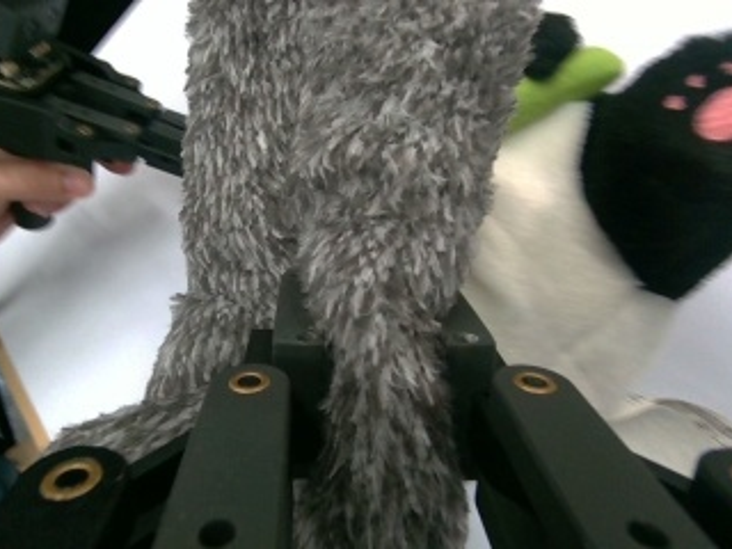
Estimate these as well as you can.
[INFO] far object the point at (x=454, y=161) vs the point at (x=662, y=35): the point at (x=662, y=35)
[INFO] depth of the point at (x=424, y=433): 76 millimeters
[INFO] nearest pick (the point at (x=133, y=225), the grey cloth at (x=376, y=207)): the grey cloth at (x=376, y=207)
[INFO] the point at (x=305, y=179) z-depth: 88 millimeters
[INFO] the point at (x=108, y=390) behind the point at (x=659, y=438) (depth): 114 millimeters
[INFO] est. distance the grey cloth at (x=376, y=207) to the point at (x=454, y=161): 15 millimeters
